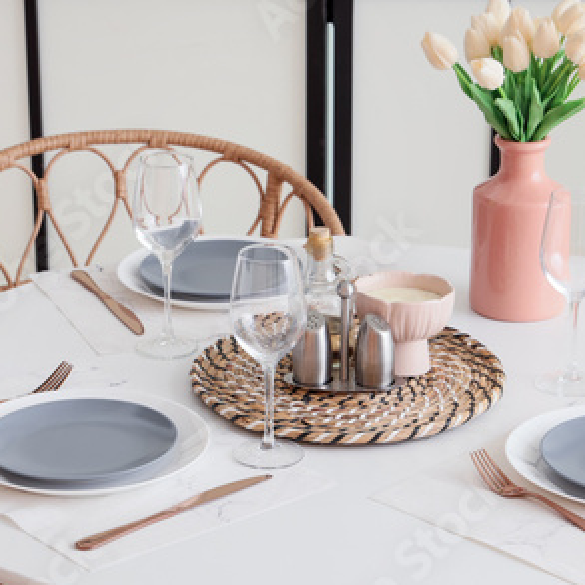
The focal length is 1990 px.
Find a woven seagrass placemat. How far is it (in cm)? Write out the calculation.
Position in the image: (354, 414)
Edge pixels: (202, 398), (502, 390)
Span in the image = sqrt((502 - 202)^2 + (398 - 390)^2) = 300 px
Real span: about 32.3 cm
Depth = focal length * real span / span in the image = 1990 * 32.3 / 300 = 214.3 cm
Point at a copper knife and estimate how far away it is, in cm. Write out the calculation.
Position in the image: (168, 512)
Edge pixels: (76, 548), (270, 476)
Span in the image = sqrt((270 - 76)^2 + (548 - 476)^2) = 207 px
Real span: about 19.1 cm
Depth = focal length * real span / span in the image = 1990 * 19.1 / 207 = 183.6 cm
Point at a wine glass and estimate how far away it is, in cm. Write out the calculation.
Position in the image: (268, 334)
Edge pixels: (266, 244), (268, 468)
Span in the image = sqrt((268 - 266)^2 + (468 - 244)^2) = 224 px
Real span: about 22.1 cm
Depth = focal length * real span / span in the image = 1990 * 22.1 / 224 = 196.3 cm
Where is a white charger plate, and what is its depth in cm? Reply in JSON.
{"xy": [540, 478], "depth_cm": 196.2}
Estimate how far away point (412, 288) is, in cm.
228.4
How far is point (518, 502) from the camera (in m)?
1.934
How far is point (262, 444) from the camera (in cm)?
204.0
